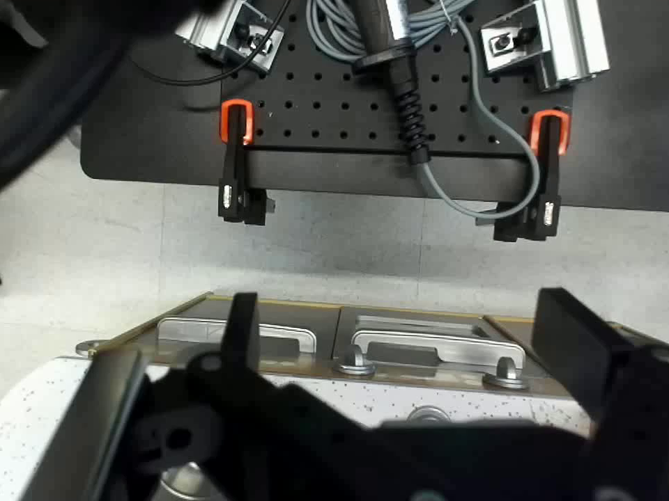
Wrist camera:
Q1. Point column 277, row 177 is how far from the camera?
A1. Approximately 48.3 centimeters.

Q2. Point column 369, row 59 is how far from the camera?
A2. Approximately 42.0 centimeters.

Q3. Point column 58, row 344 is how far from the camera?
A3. Approximately 127.4 centimeters.

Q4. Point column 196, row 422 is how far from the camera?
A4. Approximately 10.8 centimeters.

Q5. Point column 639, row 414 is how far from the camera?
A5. Approximately 9.1 centimeters.

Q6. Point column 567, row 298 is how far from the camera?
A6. Approximately 15.0 centimeters.

